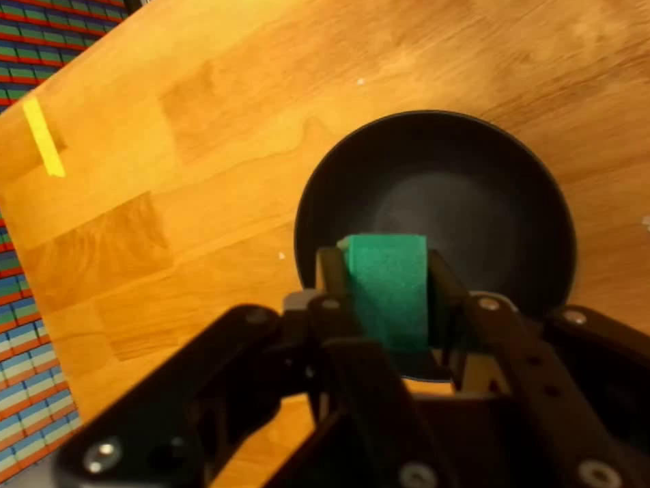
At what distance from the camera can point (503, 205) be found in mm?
345

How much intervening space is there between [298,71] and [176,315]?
10.50 inches

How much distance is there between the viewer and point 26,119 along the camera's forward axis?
0.531 m

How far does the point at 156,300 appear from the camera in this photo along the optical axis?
19.93 inches

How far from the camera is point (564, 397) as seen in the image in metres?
0.091

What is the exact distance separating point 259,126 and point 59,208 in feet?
0.899

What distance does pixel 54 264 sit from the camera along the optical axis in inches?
22.07

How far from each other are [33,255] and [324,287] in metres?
0.553

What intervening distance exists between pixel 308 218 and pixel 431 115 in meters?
0.109

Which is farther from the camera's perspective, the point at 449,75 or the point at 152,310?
the point at 152,310

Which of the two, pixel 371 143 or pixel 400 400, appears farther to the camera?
pixel 371 143

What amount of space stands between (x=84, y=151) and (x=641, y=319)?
505 mm

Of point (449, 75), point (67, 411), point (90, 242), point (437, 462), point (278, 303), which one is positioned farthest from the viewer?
point (67, 411)

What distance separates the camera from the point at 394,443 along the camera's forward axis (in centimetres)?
7.5

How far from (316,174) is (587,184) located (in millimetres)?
174

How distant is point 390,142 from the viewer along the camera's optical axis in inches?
13.59

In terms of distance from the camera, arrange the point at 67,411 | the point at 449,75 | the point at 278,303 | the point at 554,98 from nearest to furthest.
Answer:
1. the point at 554,98
2. the point at 449,75
3. the point at 278,303
4. the point at 67,411

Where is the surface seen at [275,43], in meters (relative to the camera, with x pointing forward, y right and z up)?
(0.397, -0.040, 0.160)

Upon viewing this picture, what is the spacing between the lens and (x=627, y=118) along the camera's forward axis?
12.45 inches

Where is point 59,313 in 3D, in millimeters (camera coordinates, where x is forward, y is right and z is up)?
(575, -315, -82)

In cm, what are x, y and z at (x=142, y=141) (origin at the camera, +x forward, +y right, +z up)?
(47.2, -17.6, 9.9)

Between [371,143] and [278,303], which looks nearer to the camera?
[371,143]

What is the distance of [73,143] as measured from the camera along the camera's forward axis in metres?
0.510
